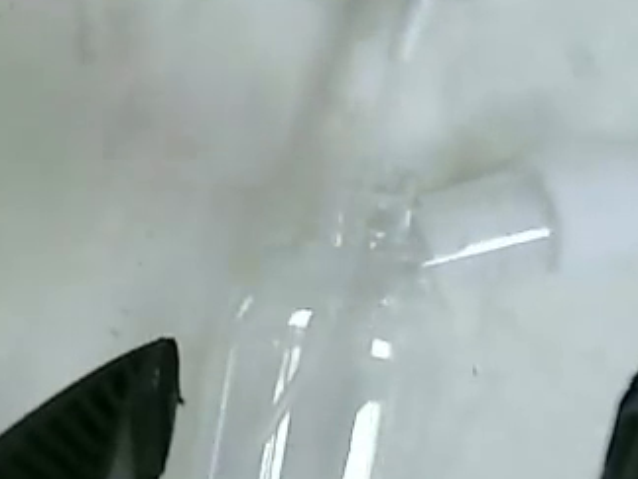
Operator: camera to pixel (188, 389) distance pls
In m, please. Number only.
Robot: 0.171
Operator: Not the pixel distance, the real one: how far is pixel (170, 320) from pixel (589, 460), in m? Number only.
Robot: 0.089
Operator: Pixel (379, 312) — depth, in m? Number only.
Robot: 0.175
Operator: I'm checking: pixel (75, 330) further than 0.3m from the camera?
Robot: no
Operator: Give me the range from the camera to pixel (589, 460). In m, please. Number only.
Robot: 0.186
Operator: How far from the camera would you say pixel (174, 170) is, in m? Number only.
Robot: 0.165
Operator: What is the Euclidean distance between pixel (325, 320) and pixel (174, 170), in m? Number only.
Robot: 0.041
